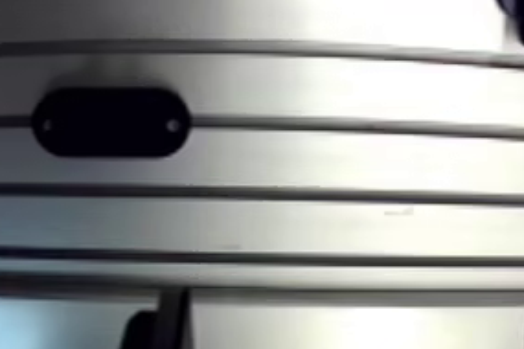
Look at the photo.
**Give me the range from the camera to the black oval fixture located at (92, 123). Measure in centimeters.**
43.6 centimeters.

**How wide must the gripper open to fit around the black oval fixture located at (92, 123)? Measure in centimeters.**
Around 4.4 centimeters, I'd say.

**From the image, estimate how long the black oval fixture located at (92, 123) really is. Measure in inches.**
I make the black oval fixture located at (92, 123) about 4.1 inches.

